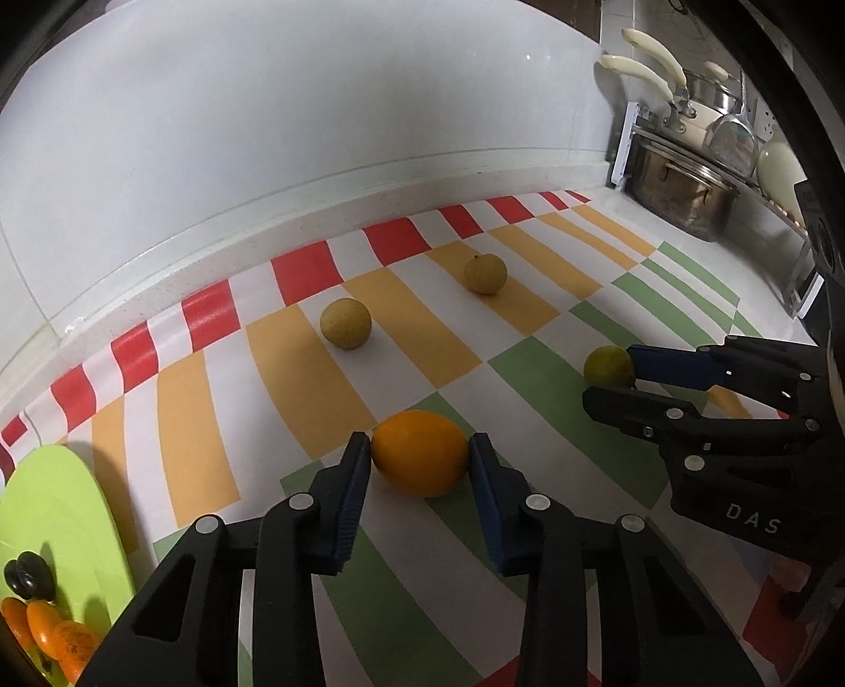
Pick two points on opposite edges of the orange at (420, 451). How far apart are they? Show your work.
True size ≈ 3.2 cm
Endpoints: (420, 410), (420, 497)
Size in pixels = 497 − 410 = 87 px
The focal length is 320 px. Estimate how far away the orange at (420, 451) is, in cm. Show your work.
Distance from the camera = focal length × true size / size in pixels = 320 × 3.2 / 87 = 11.8 cm
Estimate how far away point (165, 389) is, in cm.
15.2
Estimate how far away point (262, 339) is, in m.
0.179
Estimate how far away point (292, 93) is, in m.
0.147
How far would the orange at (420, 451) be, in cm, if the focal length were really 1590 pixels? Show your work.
Distance from the camera = focal length × true size / size in pixels = 1590 × 3.2 / 87 = 58.5 cm
